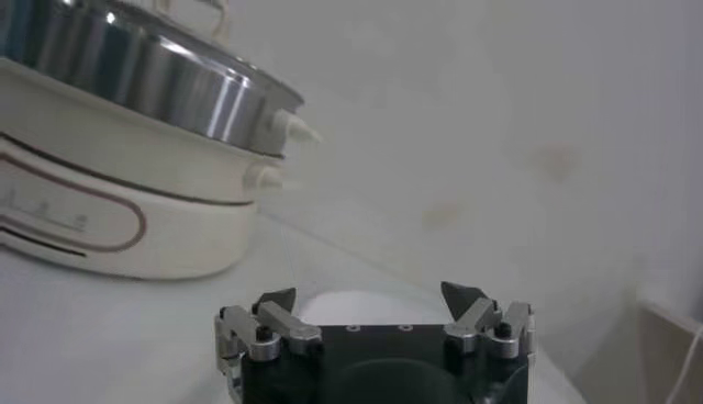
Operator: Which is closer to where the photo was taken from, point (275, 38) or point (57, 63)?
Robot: point (57, 63)
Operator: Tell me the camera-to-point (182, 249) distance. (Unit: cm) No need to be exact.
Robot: 34 centimetres
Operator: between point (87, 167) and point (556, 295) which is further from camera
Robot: point (556, 295)
